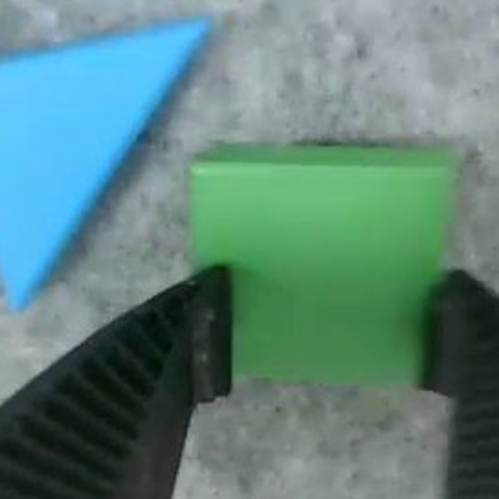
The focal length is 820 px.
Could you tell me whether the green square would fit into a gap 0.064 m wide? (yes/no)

yes

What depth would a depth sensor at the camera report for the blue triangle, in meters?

0.105

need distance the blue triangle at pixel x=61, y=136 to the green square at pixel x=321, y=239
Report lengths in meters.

0.037

